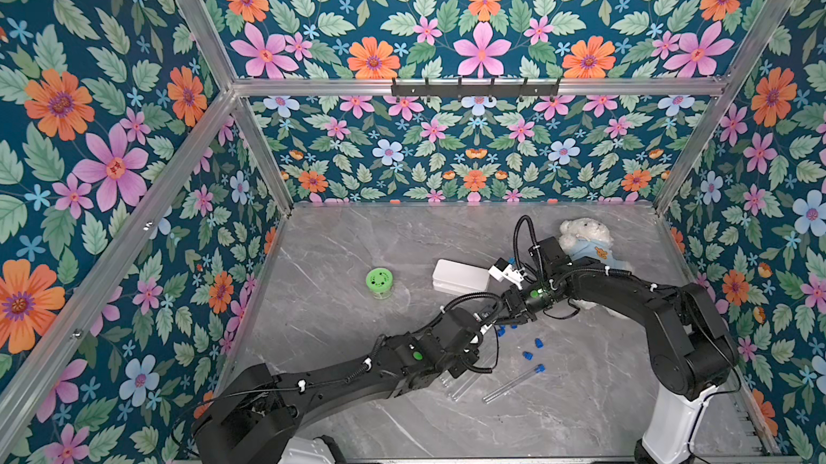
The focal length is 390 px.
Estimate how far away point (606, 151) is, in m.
1.123
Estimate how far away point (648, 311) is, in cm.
52.1
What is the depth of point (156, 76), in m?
0.742
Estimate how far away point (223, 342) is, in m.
0.958
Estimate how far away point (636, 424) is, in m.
0.822
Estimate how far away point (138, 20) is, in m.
0.698
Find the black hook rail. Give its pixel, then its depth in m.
(459, 88), 0.938 m
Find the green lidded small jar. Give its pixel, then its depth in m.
(379, 281), 0.993 m
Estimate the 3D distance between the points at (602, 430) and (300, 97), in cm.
104.0
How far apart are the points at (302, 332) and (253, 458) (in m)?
0.574
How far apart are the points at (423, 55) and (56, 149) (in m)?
0.673
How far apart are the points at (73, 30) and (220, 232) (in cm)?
47.3
